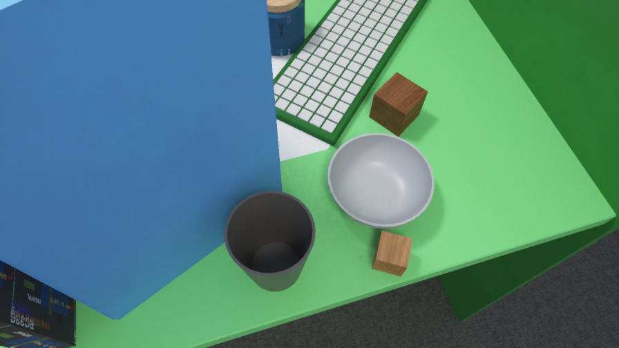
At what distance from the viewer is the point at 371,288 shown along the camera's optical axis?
52.2cm

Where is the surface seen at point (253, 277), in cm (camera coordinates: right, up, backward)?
(-5.5, -10.2, -44.1)

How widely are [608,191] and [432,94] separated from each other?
10.39 inches

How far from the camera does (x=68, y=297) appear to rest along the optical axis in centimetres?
49.1

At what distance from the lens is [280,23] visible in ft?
2.069

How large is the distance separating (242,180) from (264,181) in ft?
0.140

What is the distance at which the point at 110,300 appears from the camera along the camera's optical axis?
45.4 centimetres

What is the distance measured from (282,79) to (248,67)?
0.318 meters

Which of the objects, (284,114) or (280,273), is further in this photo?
(284,114)

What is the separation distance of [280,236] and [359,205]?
11.1 centimetres

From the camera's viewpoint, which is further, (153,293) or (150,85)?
(153,293)

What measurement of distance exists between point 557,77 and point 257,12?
48.8 cm

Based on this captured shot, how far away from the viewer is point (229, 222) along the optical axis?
1.444ft

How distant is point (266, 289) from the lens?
0.512m

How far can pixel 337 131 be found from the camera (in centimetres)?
61.2

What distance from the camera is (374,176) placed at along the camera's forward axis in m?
0.591

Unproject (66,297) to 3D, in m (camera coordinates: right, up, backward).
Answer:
(-0.266, -0.136, -0.488)

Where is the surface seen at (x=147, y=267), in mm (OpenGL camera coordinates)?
(-167, -96, -457)

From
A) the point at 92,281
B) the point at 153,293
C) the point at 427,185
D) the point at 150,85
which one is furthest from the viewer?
the point at 427,185

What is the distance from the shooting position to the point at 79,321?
499 mm

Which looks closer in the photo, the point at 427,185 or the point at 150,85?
the point at 150,85

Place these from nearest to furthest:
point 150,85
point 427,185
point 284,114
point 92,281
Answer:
point 150,85 < point 92,281 < point 427,185 < point 284,114

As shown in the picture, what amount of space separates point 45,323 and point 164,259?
0.123m
